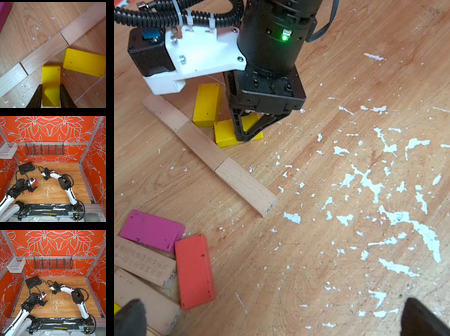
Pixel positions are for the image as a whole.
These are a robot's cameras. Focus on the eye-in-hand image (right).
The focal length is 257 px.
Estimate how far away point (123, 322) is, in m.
0.084
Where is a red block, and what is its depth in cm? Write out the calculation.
Location: (195, 270)
Endpoints: (177, 274), (211, 269)
Size in pixels = √((211 - 177)² + (274 - 269)²) = 34 px
Real size ≈ 3.3 cm
Distance from the camera = focal length × real size / size in pixels = 257 × 3.3 / 34 = 24.9 cm
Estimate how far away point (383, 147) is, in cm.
30.9
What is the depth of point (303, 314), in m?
0.239
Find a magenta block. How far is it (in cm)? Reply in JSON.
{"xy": [151, 230], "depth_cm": 27.1}
